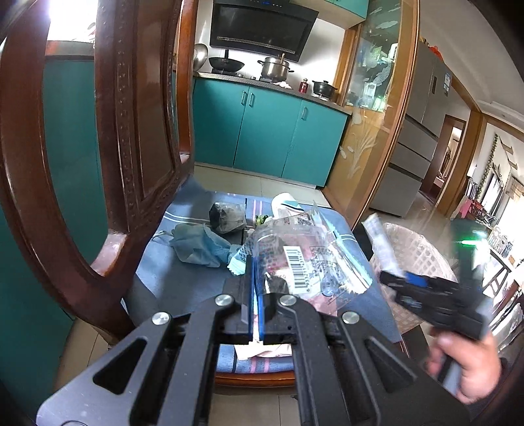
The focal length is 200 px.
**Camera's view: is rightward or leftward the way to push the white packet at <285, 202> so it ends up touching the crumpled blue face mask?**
Leftward

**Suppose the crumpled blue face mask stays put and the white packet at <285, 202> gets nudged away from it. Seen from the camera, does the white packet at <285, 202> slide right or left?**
Right

